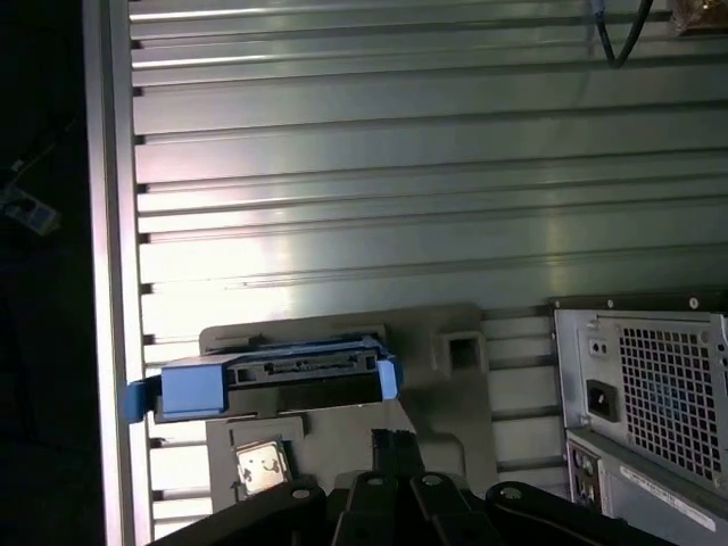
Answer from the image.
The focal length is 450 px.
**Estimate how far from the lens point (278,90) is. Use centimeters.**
approx. 36.1 centimeters

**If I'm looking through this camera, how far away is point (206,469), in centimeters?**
approx. 34.3 centimeters

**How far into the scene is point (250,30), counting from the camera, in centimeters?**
approx. 36.3 centimeters

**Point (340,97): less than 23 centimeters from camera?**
no

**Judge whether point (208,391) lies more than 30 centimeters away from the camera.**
no

